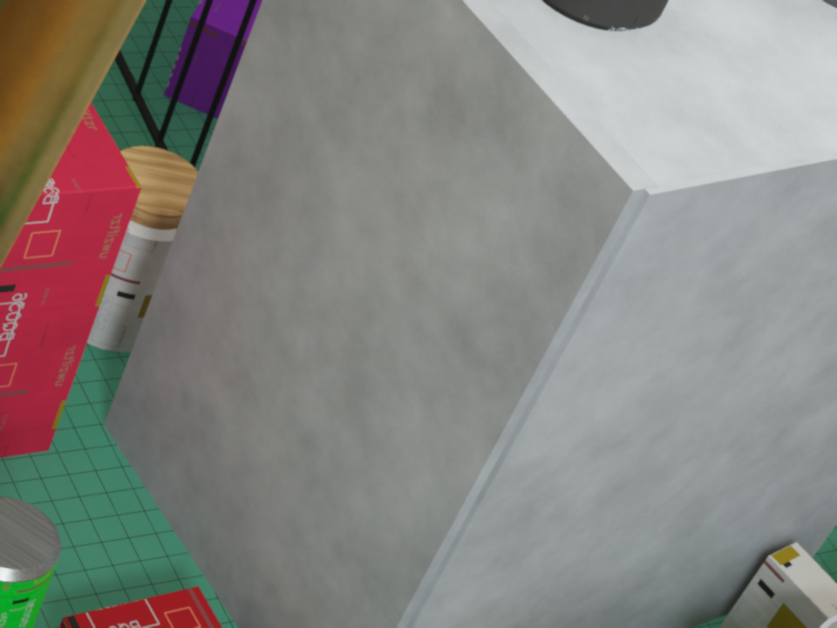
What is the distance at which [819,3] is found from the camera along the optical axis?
111.1cm

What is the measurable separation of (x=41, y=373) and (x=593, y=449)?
330 millimetres

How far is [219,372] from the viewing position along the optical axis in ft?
3.930

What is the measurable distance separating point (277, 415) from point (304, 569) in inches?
3.32

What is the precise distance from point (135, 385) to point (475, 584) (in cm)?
26.4

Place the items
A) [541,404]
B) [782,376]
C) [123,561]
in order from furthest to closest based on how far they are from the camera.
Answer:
[123,561], [782,376], [541,404]

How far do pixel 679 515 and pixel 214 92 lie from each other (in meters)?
0.525

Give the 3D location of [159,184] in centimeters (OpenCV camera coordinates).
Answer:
(-15.5, -7.7, 129.5)

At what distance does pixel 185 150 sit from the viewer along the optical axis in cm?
152.8

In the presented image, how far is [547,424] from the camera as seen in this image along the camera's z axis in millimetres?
1033

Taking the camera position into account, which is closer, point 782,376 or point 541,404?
point 541,404

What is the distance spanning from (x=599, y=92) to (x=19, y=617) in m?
0.376

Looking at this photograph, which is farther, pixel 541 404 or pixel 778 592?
pixel 778 592

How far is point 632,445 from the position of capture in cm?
110.6

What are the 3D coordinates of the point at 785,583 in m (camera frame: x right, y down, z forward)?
(0.222, 0.163, 1.313)

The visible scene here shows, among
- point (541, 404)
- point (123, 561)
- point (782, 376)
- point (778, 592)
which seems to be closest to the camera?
point (541, 404)

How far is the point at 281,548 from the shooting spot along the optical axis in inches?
46.46

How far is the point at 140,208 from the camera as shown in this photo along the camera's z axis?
1.276m

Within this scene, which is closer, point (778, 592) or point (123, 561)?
point (123, 561)

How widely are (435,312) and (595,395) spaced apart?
0.086 m

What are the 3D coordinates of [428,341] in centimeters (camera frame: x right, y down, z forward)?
(0.5, 1.3, 105.0)

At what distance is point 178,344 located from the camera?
122.6 centimetres

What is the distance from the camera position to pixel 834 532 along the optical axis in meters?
1.474
